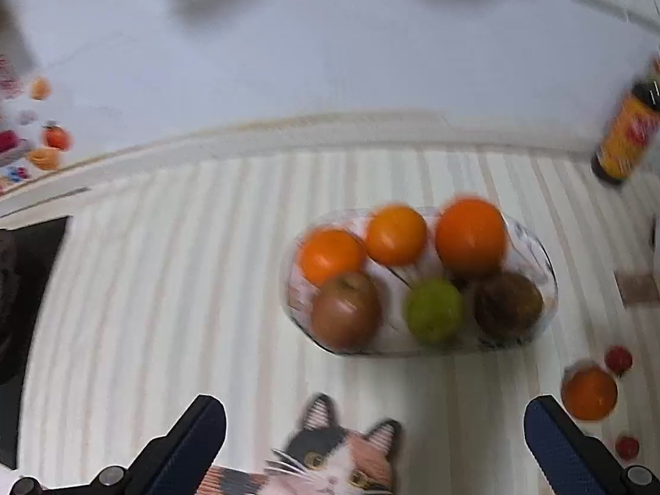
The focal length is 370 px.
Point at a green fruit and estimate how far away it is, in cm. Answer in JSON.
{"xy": [434, 304], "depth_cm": 30.8}
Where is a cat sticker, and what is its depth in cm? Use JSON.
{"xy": [332, 476], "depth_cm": 29.5}
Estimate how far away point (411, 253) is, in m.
0.35
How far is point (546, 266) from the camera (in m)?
0.36
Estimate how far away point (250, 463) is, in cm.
29.8
